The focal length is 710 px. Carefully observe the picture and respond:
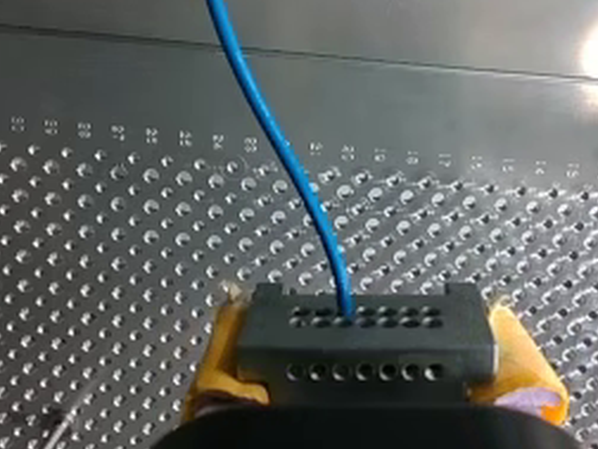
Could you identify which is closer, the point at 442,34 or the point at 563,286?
the point at 442,34

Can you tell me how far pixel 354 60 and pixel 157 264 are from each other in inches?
7.10

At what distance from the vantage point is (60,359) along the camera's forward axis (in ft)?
1.620

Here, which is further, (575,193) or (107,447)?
(107,447)

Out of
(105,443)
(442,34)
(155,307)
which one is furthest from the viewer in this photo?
(105,443)

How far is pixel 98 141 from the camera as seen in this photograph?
0.447 m

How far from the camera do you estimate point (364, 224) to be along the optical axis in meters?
0.451

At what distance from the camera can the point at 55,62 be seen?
1.424 feet

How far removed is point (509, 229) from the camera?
445 mm

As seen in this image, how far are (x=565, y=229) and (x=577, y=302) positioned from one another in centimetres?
5.3

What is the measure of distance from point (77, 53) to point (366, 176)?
185mm

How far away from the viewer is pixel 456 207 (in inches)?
17.45

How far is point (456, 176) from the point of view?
1.436 feet

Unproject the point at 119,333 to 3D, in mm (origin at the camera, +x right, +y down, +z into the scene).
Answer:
(-118, 73, 485)

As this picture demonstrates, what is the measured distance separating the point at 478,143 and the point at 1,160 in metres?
0.292

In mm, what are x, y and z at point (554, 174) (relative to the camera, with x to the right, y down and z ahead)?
(158, -31, 433)

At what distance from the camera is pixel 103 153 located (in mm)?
449
